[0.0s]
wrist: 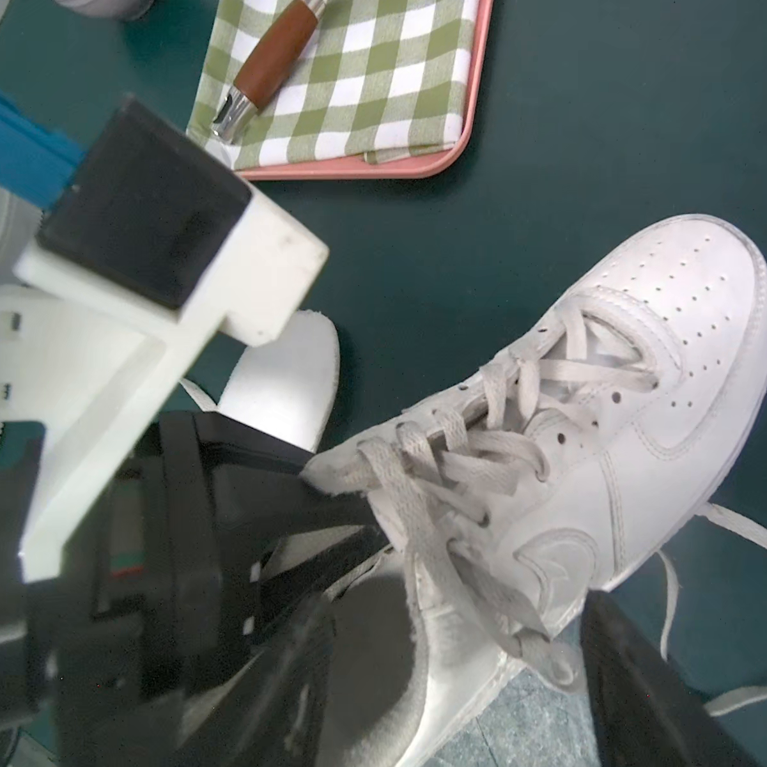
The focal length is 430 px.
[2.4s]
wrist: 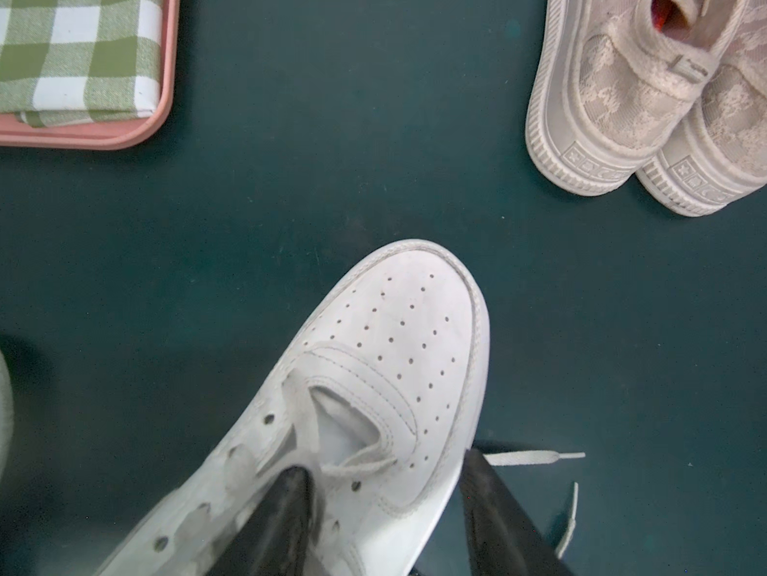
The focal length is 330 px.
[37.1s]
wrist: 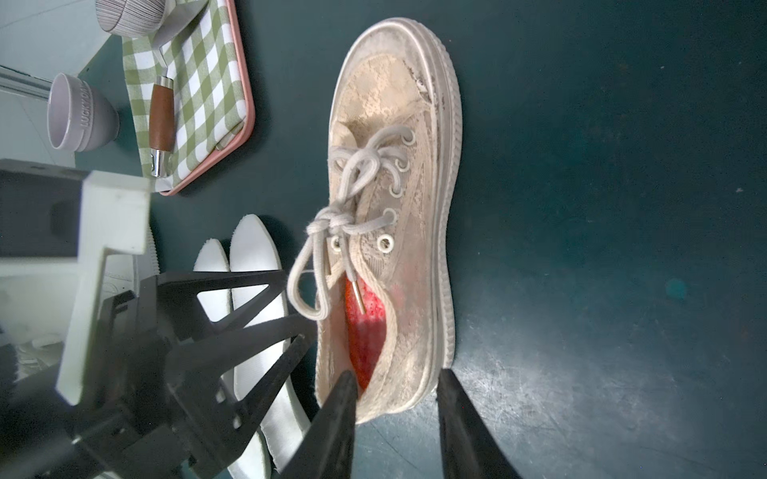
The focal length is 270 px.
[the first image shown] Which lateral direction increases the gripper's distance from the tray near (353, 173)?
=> right
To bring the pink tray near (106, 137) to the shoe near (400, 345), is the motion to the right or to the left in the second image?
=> right
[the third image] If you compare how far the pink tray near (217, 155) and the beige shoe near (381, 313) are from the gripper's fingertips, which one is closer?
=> the beige shoe
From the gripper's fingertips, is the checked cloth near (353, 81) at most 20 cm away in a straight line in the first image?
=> no
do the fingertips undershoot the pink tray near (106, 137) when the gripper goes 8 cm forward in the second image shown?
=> yes
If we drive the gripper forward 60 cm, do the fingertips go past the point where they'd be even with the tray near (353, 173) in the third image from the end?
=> yes
